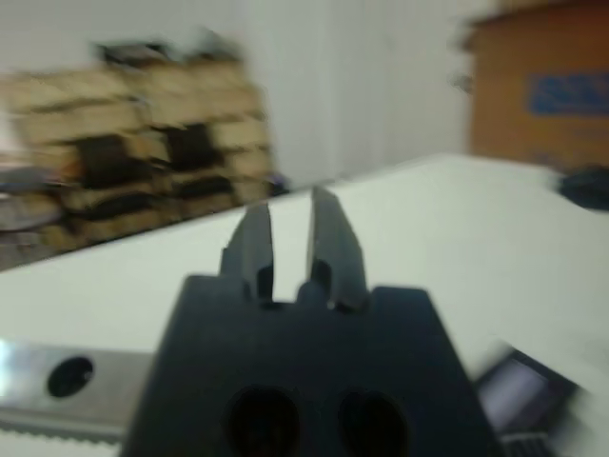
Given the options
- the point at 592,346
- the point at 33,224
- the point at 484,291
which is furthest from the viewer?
the point at 33,224

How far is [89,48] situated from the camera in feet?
7.529

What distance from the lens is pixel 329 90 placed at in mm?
2633

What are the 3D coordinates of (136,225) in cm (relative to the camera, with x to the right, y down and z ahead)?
(-123.5, -3.9, 229.4)

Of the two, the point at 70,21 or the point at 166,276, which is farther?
the point at 70,21

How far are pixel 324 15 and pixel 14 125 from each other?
2.691 meters

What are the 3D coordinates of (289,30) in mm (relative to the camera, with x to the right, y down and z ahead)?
(17, -1720, 2421)

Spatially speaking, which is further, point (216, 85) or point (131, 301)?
point (216, 85)

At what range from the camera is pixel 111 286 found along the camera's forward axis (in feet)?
1.360

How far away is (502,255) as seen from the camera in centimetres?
37.2

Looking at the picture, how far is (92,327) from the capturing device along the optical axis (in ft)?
1.099

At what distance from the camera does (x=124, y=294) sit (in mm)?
390

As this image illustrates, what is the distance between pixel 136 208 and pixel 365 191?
1.963 metres

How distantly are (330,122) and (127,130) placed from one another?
6.000ft

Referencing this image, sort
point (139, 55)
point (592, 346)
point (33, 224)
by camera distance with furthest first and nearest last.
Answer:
1. point (139, 55)
2. point (33, 224)
3. point (592, 346)

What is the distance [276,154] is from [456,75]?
5.138 ft

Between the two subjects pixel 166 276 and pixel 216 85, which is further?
pixel 216 85

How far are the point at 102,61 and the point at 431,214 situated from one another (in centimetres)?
281.7

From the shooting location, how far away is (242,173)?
274.1 centimetres

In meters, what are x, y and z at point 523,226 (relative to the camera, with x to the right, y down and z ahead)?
(0.371, -0.006, 0.438)

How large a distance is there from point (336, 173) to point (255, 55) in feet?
4.293

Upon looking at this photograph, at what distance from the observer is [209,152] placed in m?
2.424

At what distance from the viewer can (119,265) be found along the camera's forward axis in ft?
1.556
